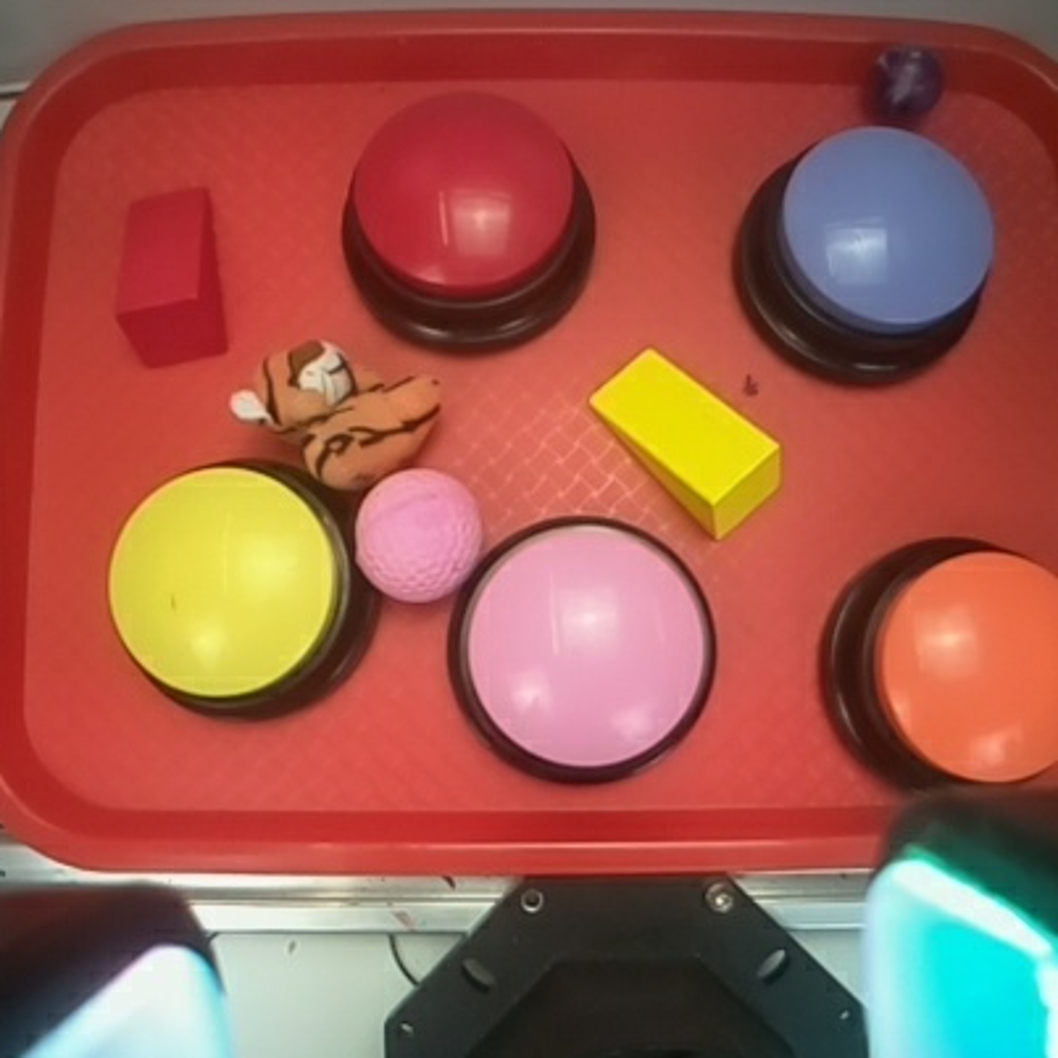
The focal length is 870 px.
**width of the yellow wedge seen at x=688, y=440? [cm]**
Around 3.2 cm across.

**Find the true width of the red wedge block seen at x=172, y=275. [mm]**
Somewhere near 32 mm.

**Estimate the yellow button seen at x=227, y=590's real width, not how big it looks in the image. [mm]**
Close to 73 mm.

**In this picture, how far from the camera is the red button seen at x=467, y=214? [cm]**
Roughly 27.0 cm.

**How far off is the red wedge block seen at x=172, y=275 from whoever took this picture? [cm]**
I'd estimate 28.1 cm.

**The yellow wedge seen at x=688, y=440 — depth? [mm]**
I'd estimate 285 mm.

